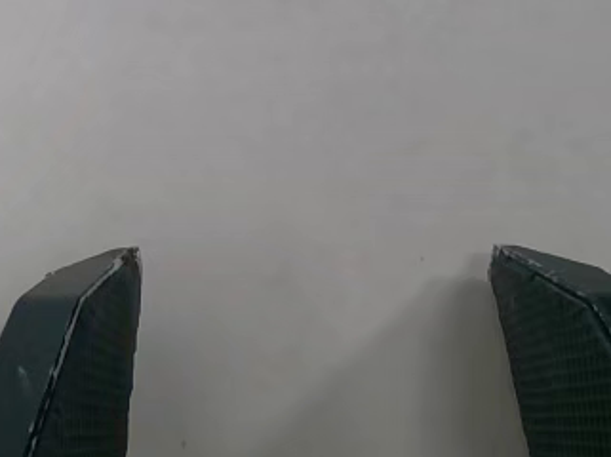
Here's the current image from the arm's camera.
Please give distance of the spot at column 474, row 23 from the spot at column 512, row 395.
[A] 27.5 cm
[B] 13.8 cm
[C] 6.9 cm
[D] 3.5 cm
[C]

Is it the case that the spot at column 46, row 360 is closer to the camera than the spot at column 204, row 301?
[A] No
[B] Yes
[B]

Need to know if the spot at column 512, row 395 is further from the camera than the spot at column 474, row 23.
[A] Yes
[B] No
[B]

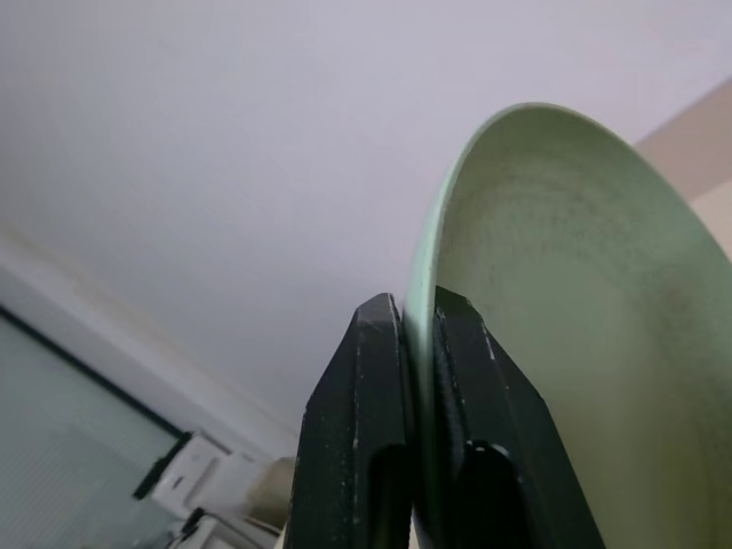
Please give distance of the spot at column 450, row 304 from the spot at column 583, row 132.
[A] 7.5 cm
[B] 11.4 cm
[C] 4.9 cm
[B]

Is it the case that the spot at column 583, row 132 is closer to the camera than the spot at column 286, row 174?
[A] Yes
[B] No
[A]

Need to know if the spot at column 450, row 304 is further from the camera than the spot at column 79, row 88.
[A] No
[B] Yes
[A]

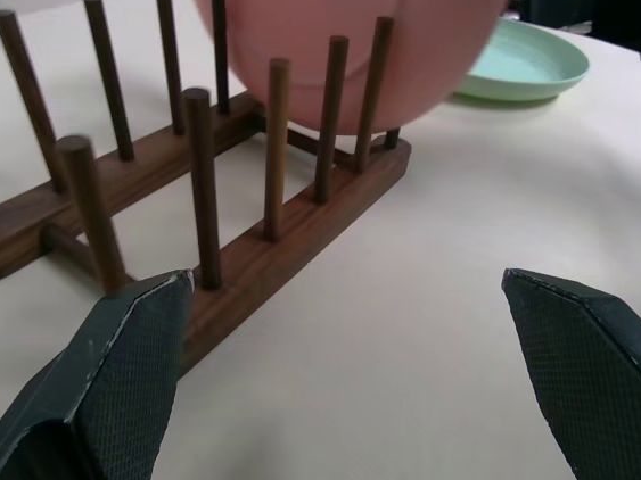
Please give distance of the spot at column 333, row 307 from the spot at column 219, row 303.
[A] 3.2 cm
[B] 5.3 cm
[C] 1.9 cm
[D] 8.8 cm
[B]

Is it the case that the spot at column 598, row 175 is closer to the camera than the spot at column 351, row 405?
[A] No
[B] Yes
[A]

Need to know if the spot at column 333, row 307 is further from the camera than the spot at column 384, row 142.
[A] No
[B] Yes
[A]

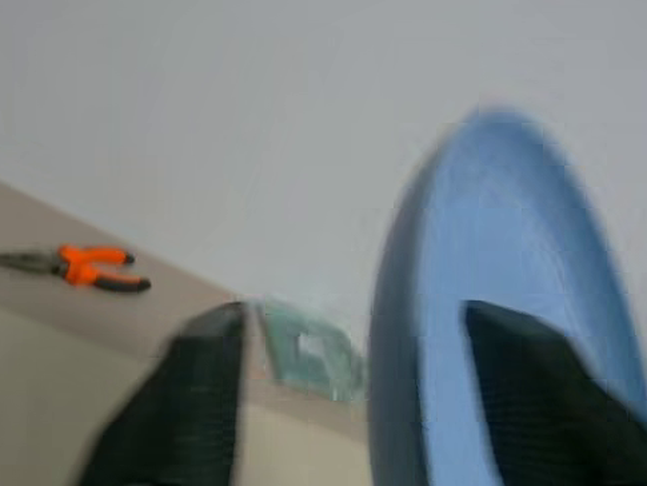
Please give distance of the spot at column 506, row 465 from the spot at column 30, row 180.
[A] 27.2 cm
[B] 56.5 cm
[B]

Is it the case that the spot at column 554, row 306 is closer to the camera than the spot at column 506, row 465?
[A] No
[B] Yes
[A]

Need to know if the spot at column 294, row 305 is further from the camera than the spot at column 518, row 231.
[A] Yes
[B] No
[A]

